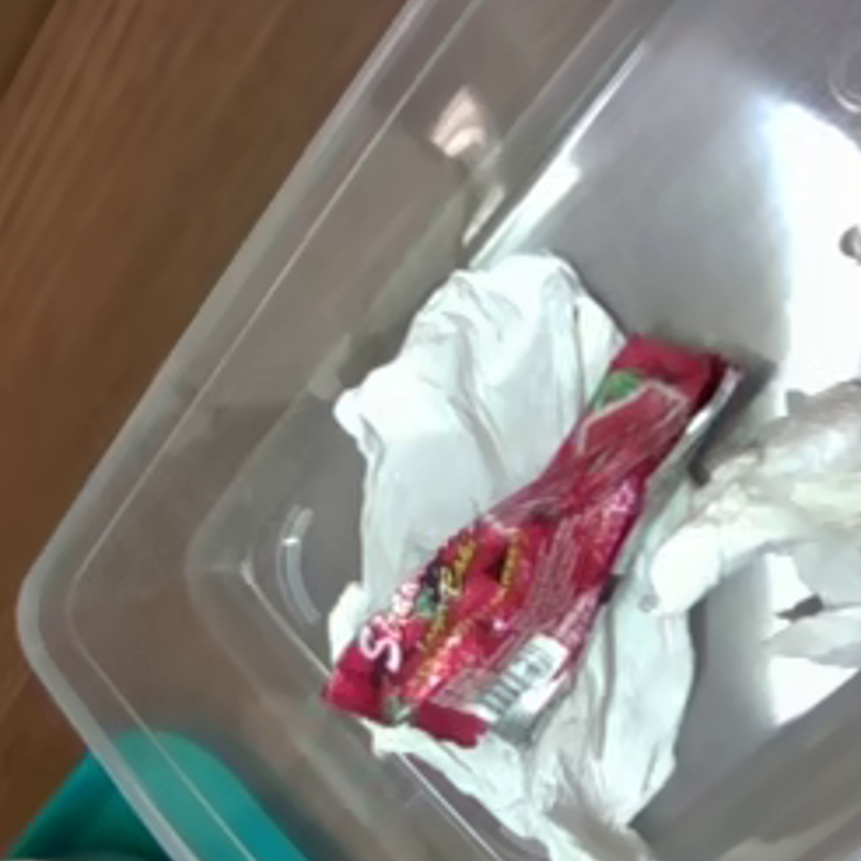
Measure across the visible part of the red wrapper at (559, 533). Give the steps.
Physical size ≈ 12.5 cm
Edge pixels: (412, 721), (700, 355)
Size in the image = √((700 - 412)² + (721 - 355)²) = 466 px
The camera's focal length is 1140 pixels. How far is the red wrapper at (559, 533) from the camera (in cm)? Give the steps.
Depth = focal length · physical size / size in the image = 1140 · 12.5 / 466 = 30.6 cm
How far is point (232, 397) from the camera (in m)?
0.314
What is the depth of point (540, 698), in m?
0.334
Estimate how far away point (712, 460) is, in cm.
30.6
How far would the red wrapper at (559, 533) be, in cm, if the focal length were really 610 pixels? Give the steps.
Depth = focal length · physical size / size in the image = 610 · 12.5 / 466 = 16.4 cm
